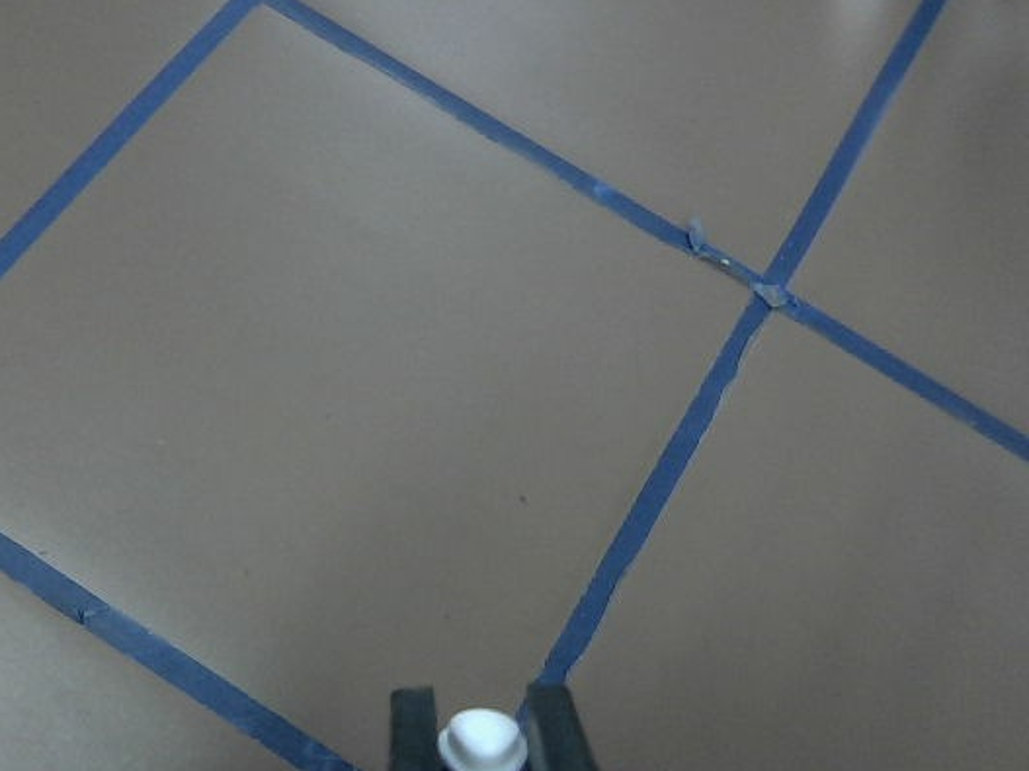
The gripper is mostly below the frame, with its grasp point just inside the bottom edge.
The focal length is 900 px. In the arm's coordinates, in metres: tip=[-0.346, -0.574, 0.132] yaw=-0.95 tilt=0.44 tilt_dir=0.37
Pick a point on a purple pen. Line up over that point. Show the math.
Purple pen: pixel (479, 742)
Going straight down, the gripper lands at: (479, 743)
Gap right in the picture ≈ -0.004 m
Gap up in the picture ≈ 0.001 m
Picture right, in the arm's axes = (cos(yaw), sin(yaw)) = (cos(-0.95), sin(-0.95)) = (0.582, -0.813)
Picture up, in the arm's axes = (-sin(yaw), cos(yaw)) = (0.813, 0.582)
Move = gap right · picture right + gap up · picture up = -0.004 · (0.582, -0.813) + 0.001 · (0.813, 0.582) = (-0.002, 0.004) m
New position = tip + move = (-0.346, -0.574) + (-0.002, 0.004) = (-0.348, -0.570) m
Length of the move = √((-0.002)² + 0.004²) = 0.004 m
Lined up before moving (within 0.02 m)? 0.004 < 0.02, so yes
